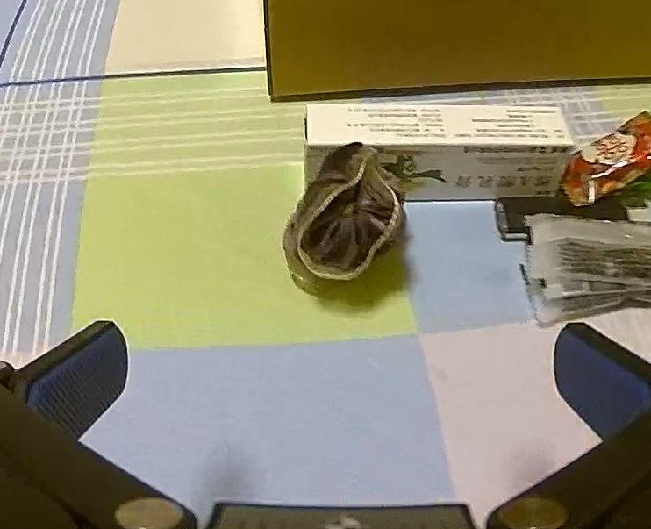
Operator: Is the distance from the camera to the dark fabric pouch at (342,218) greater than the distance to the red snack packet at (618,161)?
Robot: No
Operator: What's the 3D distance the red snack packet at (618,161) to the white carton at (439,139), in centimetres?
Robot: About 9.8 centimeters
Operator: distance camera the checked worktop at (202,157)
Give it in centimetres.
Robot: About 32.7 centimeters
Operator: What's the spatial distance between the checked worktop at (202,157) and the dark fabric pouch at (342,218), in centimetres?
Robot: About 10.4 centimeters
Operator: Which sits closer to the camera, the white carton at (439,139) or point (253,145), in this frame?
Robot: The white carton at (439,139)
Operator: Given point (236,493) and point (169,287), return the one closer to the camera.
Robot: Point (236,493)
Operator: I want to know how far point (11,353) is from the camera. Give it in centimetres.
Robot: About 26.1 centimeters
